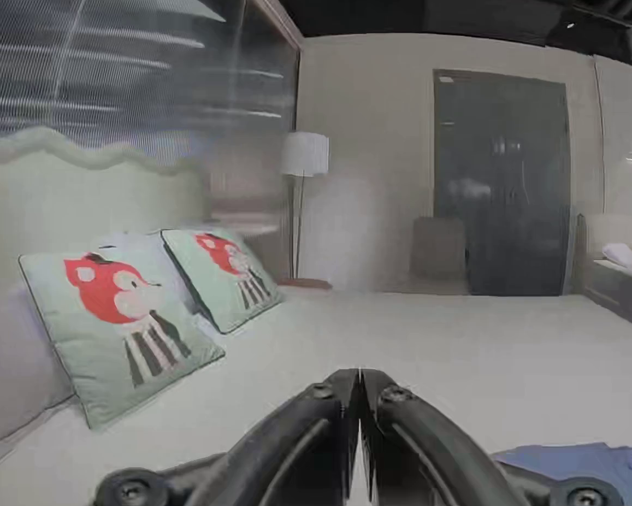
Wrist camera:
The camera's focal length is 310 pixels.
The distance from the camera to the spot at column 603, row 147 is 2105 mm.
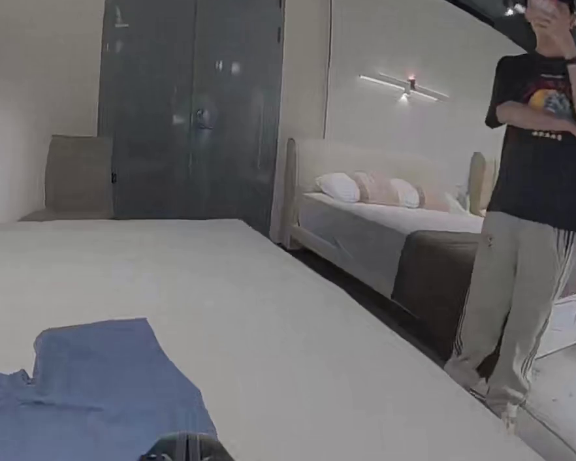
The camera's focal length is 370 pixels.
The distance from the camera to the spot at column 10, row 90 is 2086 mm.
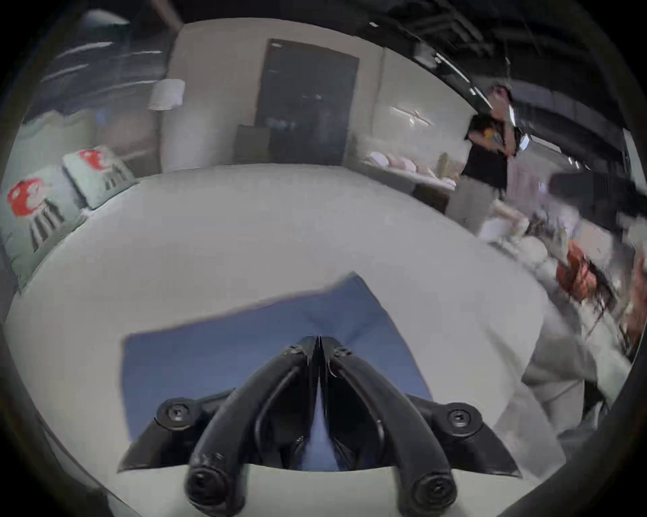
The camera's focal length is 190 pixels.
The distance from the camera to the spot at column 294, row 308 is 205 mm.
